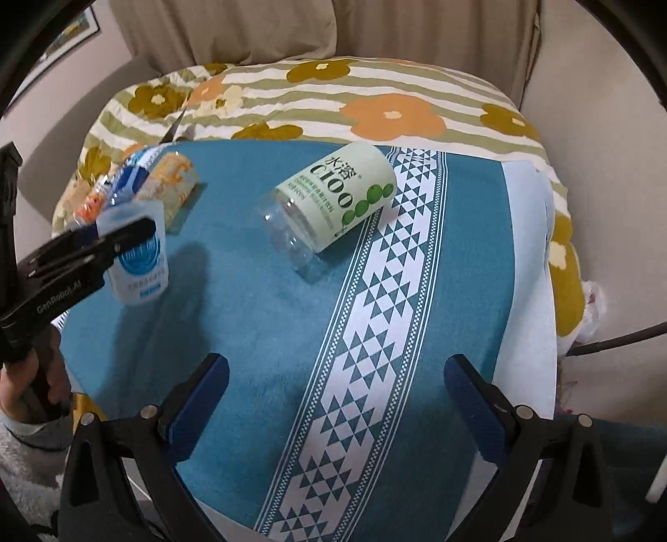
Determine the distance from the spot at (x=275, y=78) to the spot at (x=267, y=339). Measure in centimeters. 105.4 cm
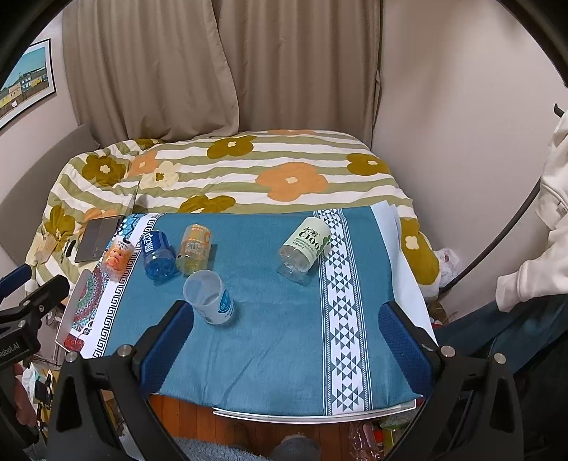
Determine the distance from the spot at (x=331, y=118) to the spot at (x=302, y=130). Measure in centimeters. 25.8 cm
